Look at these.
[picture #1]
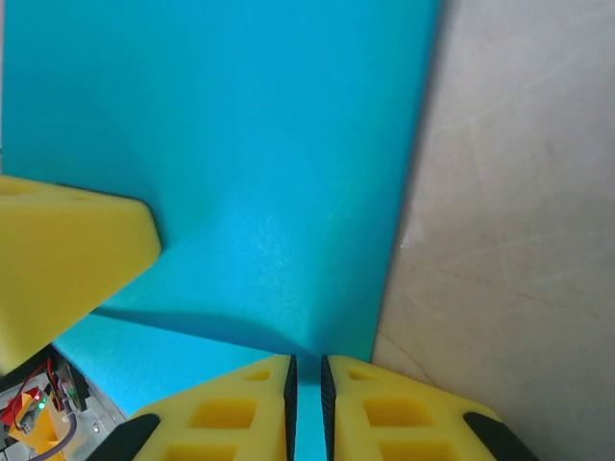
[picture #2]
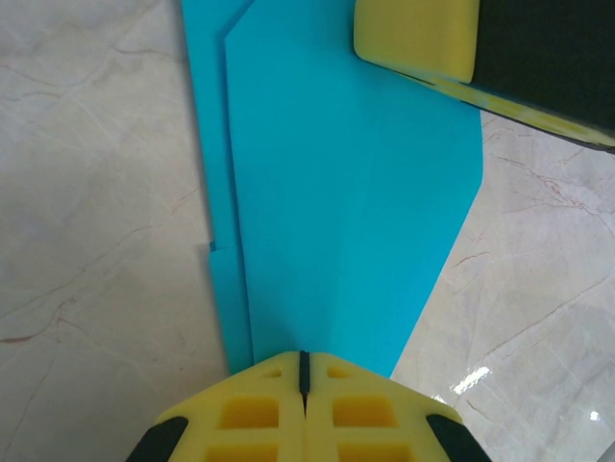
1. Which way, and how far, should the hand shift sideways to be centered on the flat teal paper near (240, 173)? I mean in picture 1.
0.015 m left, roughly.
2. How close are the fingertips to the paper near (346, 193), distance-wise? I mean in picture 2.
I estimate 0.047 m.
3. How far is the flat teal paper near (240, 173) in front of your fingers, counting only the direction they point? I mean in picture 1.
The flat teal paper near (240, 173): 0.014 m.
